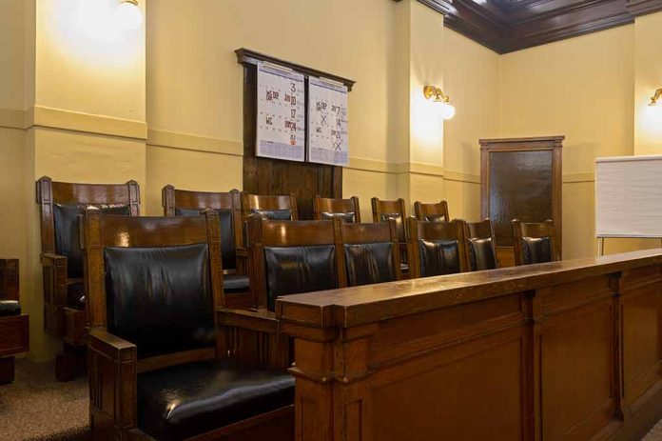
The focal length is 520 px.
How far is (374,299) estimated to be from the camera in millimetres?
993

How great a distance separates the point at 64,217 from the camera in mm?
2621

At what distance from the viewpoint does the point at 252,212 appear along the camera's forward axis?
11.6ft

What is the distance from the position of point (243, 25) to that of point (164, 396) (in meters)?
3.48

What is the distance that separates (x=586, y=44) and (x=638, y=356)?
17.2 feet

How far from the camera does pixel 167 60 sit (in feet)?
12.0

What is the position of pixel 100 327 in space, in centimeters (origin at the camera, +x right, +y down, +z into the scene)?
(-68, 32, 153)

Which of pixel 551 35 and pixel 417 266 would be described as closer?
pixel 417 266

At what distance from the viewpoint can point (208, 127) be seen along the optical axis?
12.8ft

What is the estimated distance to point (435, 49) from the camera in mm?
5707

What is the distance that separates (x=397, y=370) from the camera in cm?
106

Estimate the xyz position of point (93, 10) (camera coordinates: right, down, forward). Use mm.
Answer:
(-1398, -1233, 3051)

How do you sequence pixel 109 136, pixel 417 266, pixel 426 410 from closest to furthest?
pixel 426 410, pixel 417 266, pixel 109 136

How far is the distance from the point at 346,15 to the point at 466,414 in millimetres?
4485

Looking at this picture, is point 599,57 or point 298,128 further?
point 599,57

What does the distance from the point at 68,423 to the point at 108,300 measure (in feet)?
1.99

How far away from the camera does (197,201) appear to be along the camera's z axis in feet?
10.9

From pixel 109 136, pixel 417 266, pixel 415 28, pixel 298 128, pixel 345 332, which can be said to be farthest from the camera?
pixel 415 28

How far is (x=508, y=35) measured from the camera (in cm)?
686

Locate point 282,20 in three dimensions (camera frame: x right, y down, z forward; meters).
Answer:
(-0.42, -1.70, 4.40)

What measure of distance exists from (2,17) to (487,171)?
5002mm

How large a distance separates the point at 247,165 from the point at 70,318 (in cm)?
213

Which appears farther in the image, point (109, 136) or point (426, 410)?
point (109, 136)
